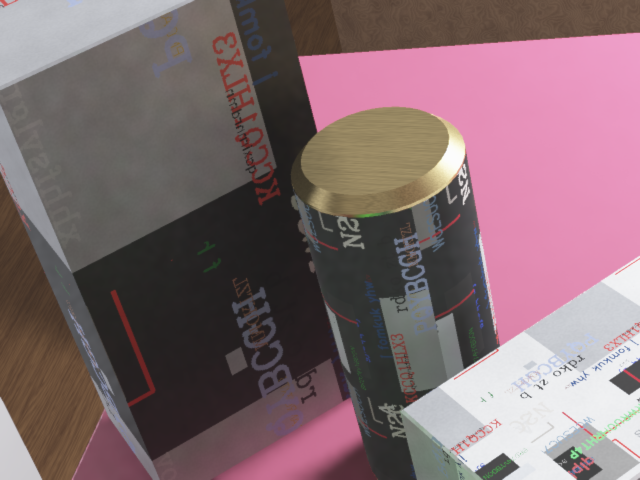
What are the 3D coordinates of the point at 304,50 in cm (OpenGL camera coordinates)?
(-3.2, 38.5, -266.6)

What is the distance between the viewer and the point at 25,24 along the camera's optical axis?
0.400 metres

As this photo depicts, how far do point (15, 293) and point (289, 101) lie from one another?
187.1cm

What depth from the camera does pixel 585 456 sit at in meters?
0.352

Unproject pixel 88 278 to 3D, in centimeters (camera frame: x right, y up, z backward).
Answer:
(-7.3, -1.2, -41.6)

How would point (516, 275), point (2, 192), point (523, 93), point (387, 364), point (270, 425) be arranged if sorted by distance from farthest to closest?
point (2, 192) → point (523, 93) → point (516, 275) → point (270, 425) → point (387, 364)

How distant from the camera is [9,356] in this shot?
2091 mm

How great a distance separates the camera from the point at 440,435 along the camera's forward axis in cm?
36.9

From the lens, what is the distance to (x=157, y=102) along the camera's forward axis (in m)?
0.400

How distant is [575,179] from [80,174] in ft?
0.854

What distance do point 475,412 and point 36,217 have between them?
155 millimetres

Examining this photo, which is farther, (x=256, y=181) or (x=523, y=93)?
(x=523, y=93)

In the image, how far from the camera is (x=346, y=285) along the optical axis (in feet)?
1.295

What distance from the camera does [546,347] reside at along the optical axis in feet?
1.273

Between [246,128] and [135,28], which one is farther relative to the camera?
[246,128]

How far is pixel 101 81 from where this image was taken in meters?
0.387

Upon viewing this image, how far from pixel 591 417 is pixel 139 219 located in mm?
153

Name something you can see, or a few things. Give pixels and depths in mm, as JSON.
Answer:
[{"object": "can", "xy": [395, 264], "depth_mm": 383}]
